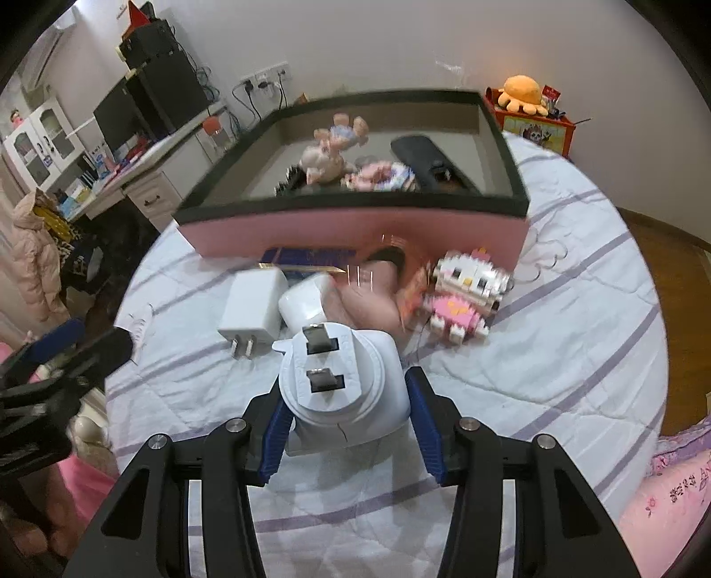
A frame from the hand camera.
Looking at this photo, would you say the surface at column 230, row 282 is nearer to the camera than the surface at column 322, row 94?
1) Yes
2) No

1) Yes

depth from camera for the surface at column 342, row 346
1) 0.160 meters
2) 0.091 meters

2) 0.091 meters

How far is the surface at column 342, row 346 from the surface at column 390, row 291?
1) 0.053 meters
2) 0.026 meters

1) 0.053 meters

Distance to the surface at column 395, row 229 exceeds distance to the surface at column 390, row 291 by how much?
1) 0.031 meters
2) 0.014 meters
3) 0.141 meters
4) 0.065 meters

1) 0.031 meters

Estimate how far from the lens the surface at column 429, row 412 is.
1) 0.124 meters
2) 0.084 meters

2) 0.084 meters

